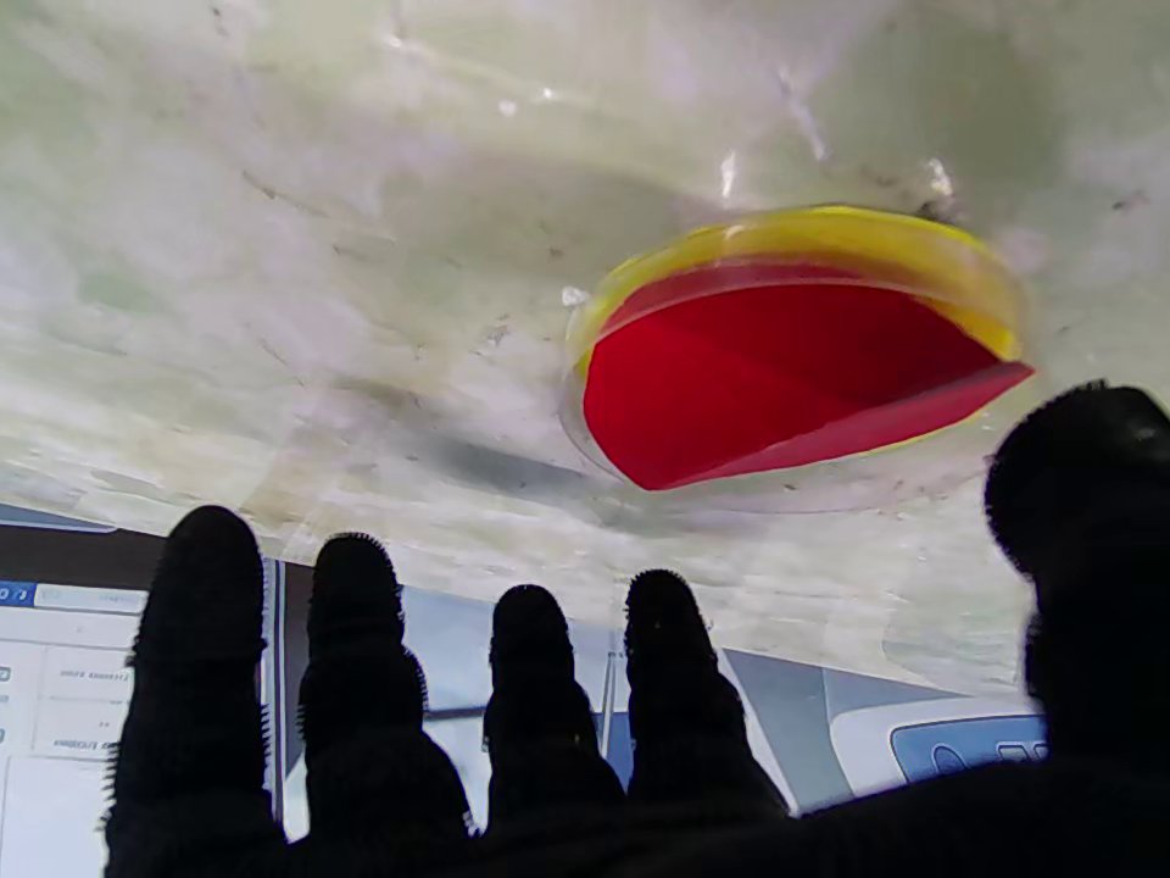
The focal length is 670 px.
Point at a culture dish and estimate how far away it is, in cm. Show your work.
Location: (789, 354)
Opposite edges: (564, 385), (1020, 289)
Span in pixels = sqrt((1020 - 564)^2 + (385 - 289)^2) = 466 px
Physical span ≈ 8.5 cm
Depth = focal length * physical span / span in pixels = 670 * 8.5 / 466 = 12.2 cm
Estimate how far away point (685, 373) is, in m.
0.123
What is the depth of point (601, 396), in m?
0.140
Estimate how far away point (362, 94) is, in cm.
9.2
